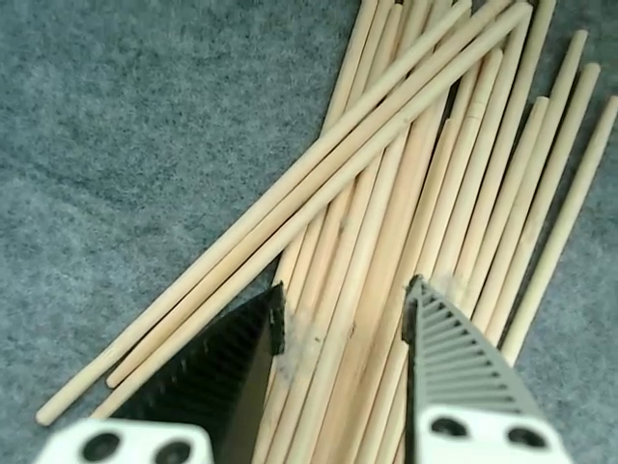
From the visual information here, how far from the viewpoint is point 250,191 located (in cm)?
14.6

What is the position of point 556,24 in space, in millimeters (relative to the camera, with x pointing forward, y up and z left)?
(154, 71, -90)

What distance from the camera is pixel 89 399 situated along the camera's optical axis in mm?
140

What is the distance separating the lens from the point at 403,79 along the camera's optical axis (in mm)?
138

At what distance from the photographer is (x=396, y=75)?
136 millimetres

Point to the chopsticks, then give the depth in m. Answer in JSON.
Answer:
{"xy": [426, 163], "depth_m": 0.144}

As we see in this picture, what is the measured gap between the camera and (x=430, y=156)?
0.144m

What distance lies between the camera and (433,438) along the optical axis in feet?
0.237

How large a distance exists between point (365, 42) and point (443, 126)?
38 mm

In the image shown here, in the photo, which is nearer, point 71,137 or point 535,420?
point 535,420

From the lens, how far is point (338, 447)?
141 mm

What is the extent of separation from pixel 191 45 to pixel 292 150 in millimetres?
46

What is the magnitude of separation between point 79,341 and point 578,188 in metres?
0.173

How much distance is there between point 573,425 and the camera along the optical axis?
0.158m

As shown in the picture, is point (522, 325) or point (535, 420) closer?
point (535, 420)

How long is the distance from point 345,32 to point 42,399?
0.153m

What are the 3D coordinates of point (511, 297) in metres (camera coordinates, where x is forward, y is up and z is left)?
(0.147, -0.023, -0.070)

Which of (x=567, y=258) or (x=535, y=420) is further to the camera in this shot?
(x=567, y=258)
